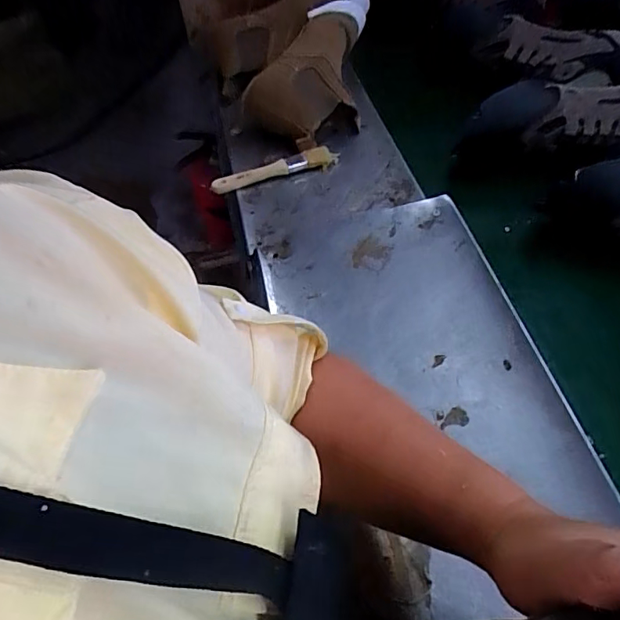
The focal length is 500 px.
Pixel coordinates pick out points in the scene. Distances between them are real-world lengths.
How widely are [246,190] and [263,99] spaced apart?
165 millimetres

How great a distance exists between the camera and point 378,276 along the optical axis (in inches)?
21.37

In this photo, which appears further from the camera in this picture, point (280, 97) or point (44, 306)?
point (280, 97)

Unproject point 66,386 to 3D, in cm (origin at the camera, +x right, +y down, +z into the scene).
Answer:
(-9.0, 2.8, 18.5)

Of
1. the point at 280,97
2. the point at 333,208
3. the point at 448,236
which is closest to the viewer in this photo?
the point at 448,236

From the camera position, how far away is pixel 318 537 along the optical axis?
24.6 cm

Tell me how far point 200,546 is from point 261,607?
49 millimetres

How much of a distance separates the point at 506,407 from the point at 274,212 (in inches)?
14.79

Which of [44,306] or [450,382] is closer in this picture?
[44,306]

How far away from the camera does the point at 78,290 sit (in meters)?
0.198

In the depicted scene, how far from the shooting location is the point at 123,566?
0.578ft

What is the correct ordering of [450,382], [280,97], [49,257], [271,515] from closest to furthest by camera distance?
[49,257] < [271,515] < [450,382] < [280,97]

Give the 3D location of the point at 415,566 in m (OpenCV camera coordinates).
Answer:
(0.077, 0.188, 0.366)

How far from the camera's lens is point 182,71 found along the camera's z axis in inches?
41.33

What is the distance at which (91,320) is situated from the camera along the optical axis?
19.5 cm

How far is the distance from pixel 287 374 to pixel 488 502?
5.33 inches

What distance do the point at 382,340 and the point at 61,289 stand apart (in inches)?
13.63

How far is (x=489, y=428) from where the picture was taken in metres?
0.425

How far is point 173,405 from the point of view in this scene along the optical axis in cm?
21.8

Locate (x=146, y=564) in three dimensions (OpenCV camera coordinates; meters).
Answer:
(-0.059, 0.093, 0.182)

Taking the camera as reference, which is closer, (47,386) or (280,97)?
(47,386)

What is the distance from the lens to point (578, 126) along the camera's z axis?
662mm

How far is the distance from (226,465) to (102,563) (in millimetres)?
72
